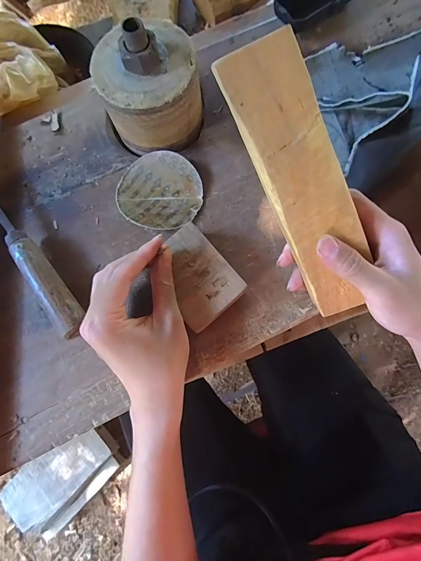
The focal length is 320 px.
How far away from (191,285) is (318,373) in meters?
0.29

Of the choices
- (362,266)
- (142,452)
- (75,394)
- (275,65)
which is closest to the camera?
(275,65)

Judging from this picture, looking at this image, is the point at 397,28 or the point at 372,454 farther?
the point at 372,454

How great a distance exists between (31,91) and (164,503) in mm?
467

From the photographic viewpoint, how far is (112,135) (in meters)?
0.37

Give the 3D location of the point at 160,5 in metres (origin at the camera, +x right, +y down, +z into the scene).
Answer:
(-0.075, -0.409, 0.475)

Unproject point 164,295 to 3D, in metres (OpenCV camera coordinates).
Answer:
(-0.039, 0.012, 0.269)

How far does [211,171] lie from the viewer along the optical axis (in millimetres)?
352

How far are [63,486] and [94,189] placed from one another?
0.95 m

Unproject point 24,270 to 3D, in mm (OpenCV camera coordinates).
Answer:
(-180, -10, 308)

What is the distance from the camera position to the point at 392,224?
0.26 m

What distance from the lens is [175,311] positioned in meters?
0.27

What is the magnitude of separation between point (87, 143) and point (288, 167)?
0.838 feet

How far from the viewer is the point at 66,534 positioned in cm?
100.2

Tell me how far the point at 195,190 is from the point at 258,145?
0.13 metres

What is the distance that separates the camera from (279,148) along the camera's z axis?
0.22 metres

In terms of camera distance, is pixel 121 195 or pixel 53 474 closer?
pixel 121 195

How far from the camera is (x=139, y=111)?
0.973 ft

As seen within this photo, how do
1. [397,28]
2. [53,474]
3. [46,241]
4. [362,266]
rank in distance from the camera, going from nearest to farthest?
1. [362,266]
2. [46,241]
3. [397,28]
4. [53,474]

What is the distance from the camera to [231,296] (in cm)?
28.8

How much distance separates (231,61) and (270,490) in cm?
54.1

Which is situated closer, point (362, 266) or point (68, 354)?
point (362, 266)

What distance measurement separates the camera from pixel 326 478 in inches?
17.44
